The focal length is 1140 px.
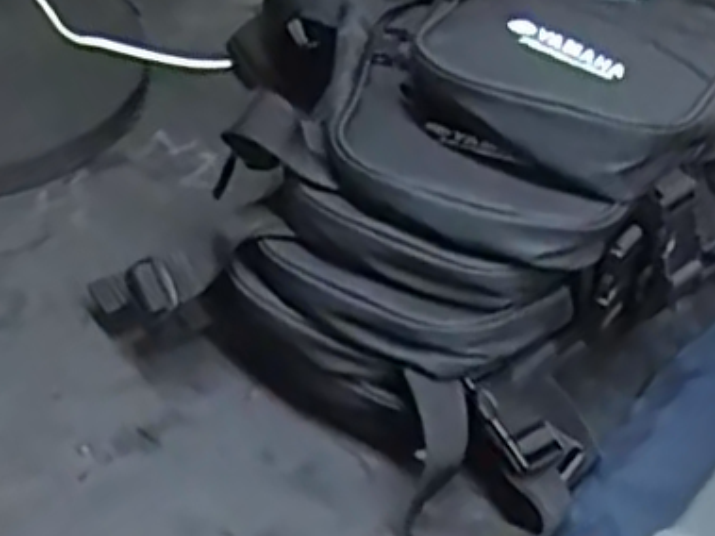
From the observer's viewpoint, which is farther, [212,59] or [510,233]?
[212,59]

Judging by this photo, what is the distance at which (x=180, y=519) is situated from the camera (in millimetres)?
534

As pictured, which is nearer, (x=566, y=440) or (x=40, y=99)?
(x=566, y=440)

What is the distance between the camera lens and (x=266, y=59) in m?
0.821

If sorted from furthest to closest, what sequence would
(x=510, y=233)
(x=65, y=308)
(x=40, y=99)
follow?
(x=40, y=99) → (x=65, y=308) → (x=510, y=233)

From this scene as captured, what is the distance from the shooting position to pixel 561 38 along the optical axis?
1.863 feet

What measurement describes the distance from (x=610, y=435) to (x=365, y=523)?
0.140 metres

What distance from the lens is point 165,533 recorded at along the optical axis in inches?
20.77

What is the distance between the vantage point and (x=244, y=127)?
20.99 inches

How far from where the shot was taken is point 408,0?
2.161 ft

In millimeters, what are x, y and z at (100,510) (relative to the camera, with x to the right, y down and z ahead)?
(-118, 112, 539)

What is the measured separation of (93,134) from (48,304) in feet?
0.488

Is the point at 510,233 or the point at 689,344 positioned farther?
the point at 689,344

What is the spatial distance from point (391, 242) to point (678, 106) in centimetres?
15.3

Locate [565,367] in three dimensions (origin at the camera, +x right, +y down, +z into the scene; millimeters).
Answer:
(113, 54, 616)

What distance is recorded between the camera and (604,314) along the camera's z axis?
559 millimetres

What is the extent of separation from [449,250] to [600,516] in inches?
5.81

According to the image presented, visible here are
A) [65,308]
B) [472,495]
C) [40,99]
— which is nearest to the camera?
[472,495]

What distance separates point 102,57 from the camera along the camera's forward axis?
2.581 ft

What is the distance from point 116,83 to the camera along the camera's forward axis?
779 millimetres

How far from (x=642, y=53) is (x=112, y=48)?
1.258ft

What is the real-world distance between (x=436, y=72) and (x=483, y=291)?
103mm

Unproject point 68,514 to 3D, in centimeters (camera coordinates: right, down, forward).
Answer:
(-13.2, 11.3, 53.4)
